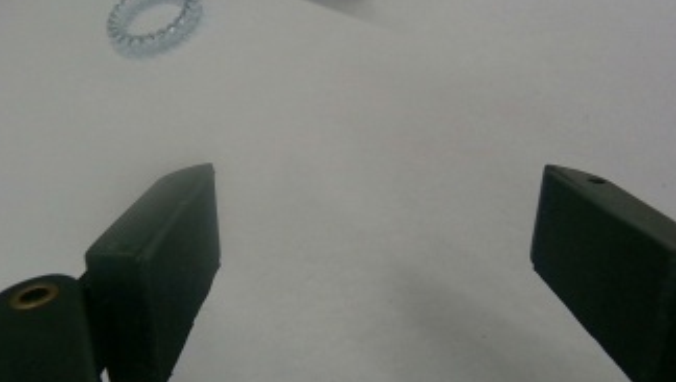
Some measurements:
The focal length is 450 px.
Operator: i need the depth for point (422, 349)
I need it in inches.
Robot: Looks like 5.4 inches.
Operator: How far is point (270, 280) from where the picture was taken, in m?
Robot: 0.155 metres.
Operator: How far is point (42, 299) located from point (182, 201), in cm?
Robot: Roughly 2.7 centimetres.
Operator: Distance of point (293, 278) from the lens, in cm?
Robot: About 15.4 centimetres from the camera.
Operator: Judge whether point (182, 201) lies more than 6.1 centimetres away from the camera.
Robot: yes
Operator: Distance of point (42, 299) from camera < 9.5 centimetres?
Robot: yes
